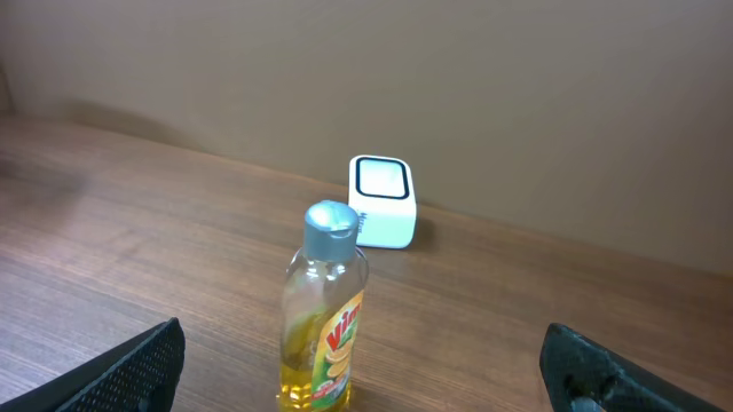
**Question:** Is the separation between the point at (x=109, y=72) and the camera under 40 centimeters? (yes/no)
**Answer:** No.

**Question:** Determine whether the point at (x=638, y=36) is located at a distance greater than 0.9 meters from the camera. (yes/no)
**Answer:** No.

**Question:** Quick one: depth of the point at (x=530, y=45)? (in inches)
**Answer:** About 19.5 inches.

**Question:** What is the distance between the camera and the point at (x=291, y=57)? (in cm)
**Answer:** Estimated at 60.1 centimeters.

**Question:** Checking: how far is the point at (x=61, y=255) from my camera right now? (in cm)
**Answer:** Its depth is about 39.7 centimeters.

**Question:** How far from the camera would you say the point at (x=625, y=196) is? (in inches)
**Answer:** The point at (x=625, y=196) sits about 21.2 inches away.

